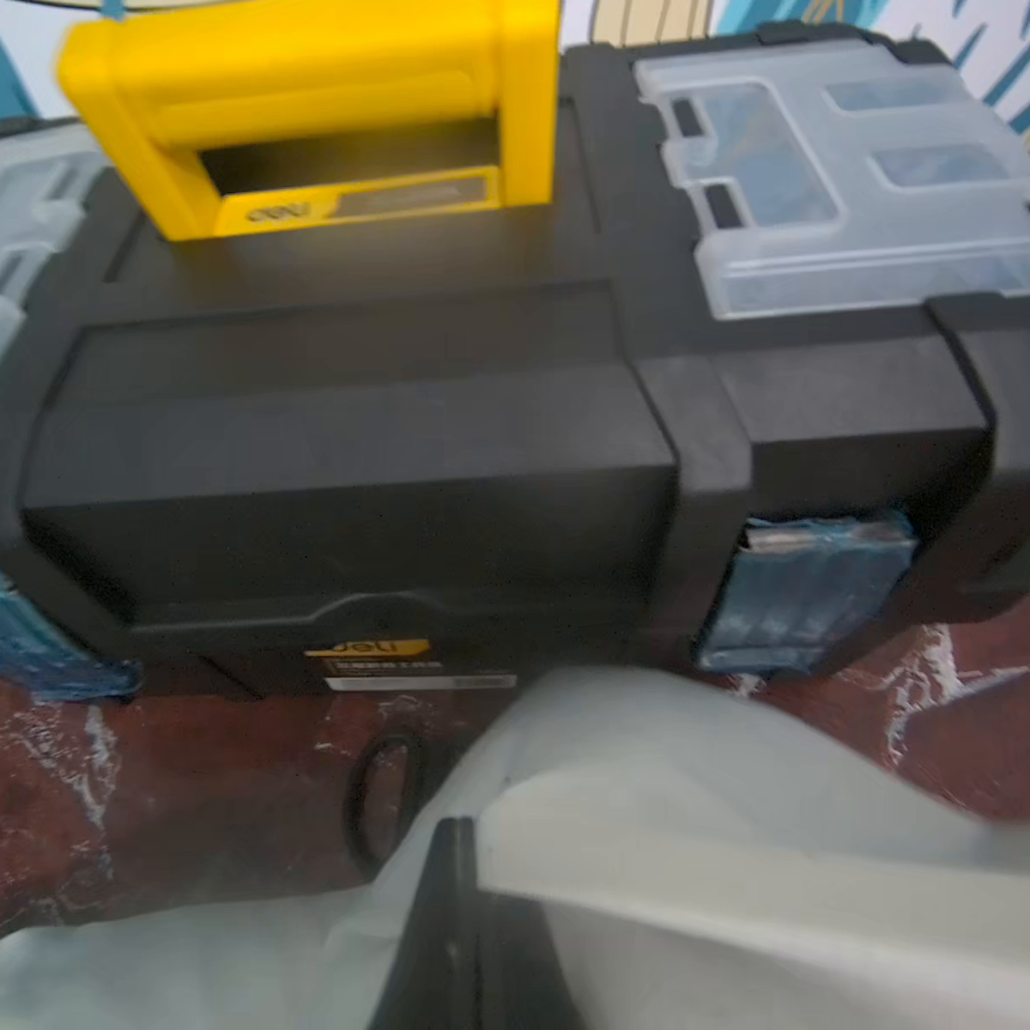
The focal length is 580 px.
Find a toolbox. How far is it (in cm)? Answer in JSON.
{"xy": [708, 413], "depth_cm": 13.4}
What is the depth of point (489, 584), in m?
0.177
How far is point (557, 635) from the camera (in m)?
0.198
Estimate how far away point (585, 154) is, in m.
0.182
